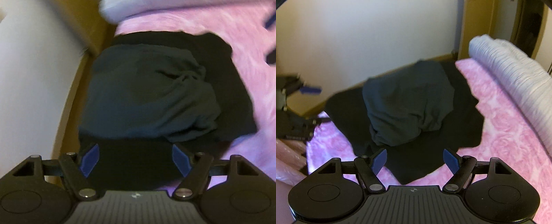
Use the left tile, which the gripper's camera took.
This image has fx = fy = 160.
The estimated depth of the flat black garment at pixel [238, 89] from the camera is 295 millimeters.
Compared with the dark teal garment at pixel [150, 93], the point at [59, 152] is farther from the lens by 773 millimeters.
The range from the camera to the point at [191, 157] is 96 millimeters.
